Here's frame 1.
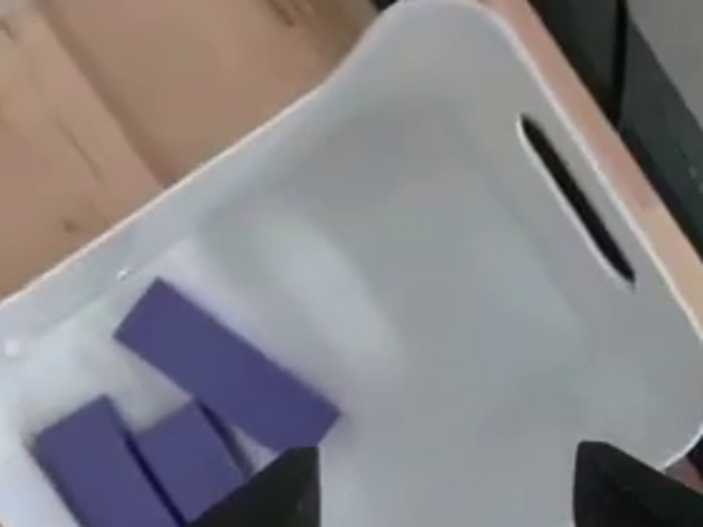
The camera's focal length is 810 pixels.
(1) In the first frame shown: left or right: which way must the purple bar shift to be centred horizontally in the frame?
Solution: right
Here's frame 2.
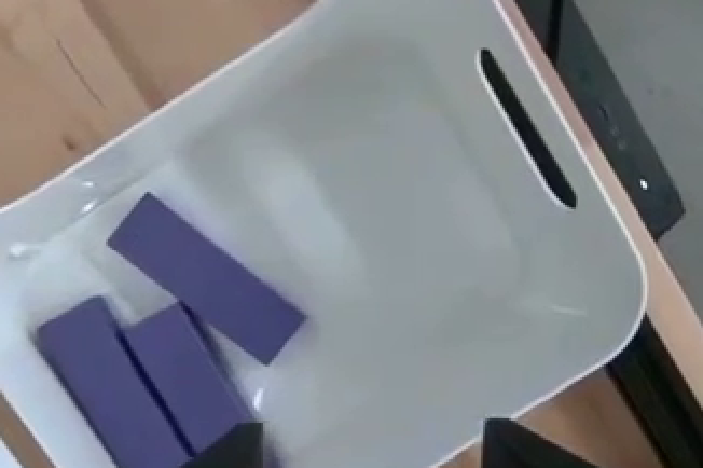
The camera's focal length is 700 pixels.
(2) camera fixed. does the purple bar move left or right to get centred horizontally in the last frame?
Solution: right
